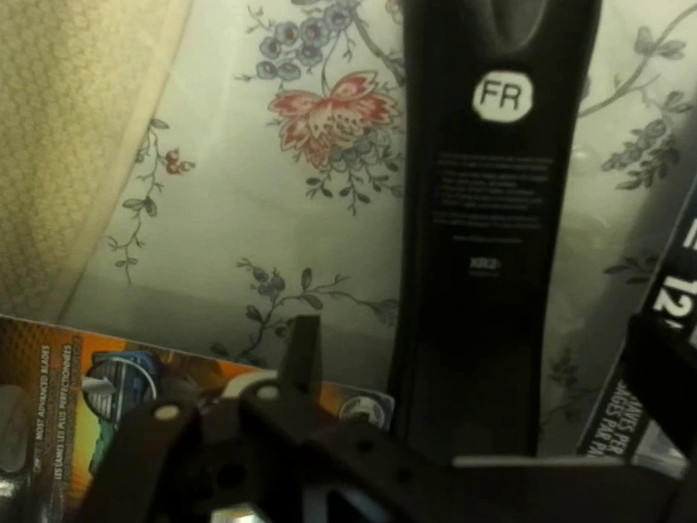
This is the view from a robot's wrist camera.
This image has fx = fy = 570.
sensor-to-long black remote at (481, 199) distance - 15.1cm
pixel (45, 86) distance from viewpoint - 17.4cm
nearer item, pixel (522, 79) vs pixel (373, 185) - pixel (522, 79)
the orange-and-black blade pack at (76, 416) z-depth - 18.4cm
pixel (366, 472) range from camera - 8.5cm
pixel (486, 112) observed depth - 14.2cm
